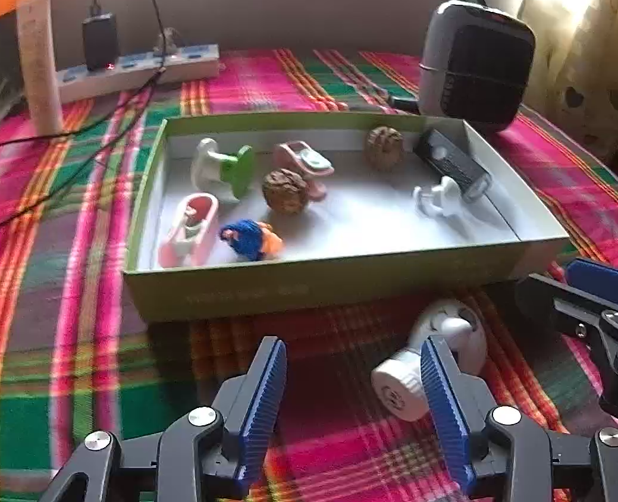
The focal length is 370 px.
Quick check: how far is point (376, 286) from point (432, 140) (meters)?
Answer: 0.154
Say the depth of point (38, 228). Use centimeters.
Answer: 20.3
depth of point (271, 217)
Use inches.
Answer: 8.7
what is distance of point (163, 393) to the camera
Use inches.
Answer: 5.6
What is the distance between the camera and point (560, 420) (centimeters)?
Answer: 13.6
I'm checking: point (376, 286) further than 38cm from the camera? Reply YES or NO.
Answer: NO
